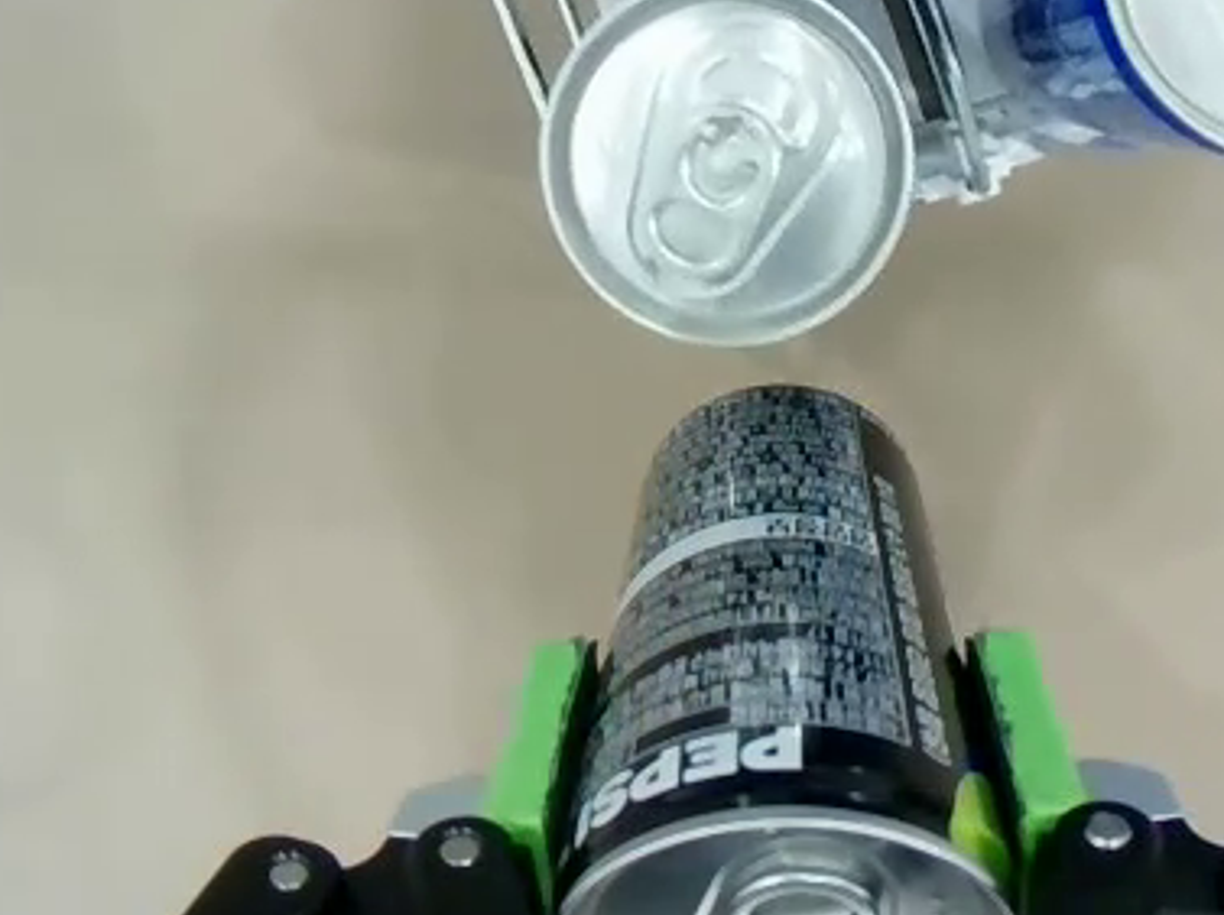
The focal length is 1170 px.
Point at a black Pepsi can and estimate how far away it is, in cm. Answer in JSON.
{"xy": [758, 666], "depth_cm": 12.1}
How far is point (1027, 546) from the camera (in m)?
0.304
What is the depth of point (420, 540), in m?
0.313
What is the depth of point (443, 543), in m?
0.313
